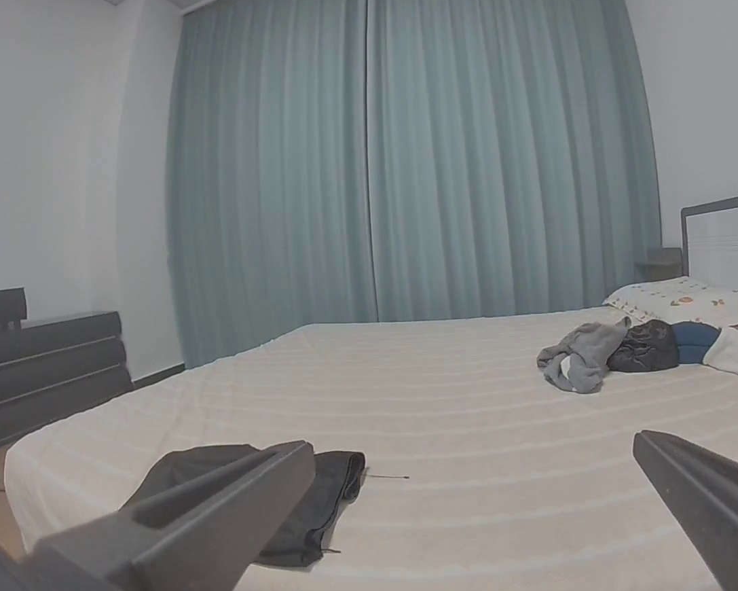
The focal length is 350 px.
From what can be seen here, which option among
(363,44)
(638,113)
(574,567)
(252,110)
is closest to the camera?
(574,567)

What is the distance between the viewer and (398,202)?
195.7 centimetres

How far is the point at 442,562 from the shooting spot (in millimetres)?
312

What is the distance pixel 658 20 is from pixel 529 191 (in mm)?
1212

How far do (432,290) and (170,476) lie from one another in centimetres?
162.7

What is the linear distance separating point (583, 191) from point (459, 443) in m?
1.678

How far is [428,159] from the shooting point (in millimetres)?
1872

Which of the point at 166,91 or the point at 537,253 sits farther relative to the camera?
the point at 166,91

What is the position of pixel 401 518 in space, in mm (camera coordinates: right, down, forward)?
(27, 271, 395)

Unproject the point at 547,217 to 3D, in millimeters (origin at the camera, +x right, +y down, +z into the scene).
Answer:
(949, -423, 1696)

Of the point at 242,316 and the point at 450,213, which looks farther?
the point at 242,316

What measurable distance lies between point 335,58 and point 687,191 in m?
2.190

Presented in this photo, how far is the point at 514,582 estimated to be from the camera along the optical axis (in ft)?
0.865

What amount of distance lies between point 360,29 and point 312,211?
1.208 m

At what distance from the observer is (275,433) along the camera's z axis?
0.676 metres

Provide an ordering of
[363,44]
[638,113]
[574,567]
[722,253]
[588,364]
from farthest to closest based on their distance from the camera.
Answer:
[363,44]
[638,113]
[722,253]
[588,364]
[574,567]

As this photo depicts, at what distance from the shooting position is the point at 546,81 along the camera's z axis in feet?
5.231

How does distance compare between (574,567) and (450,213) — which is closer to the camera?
(574,567)

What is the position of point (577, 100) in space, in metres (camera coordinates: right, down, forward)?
(1.116, -1.100, 1.553)

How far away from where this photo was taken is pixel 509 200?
1.754m

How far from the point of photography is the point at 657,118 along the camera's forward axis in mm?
1329

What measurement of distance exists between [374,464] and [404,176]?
1692 mm

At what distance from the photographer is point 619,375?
0.660 metres
